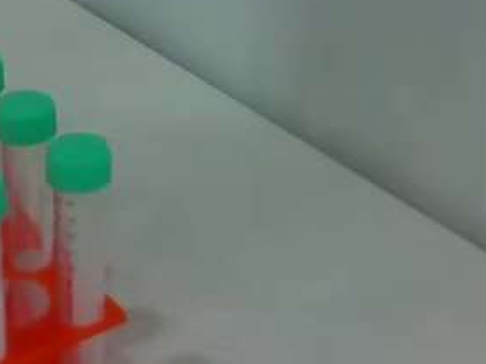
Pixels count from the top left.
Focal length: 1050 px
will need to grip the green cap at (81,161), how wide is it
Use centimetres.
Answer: About 2 cm.
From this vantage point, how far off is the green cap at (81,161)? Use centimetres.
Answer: About 34 cm.
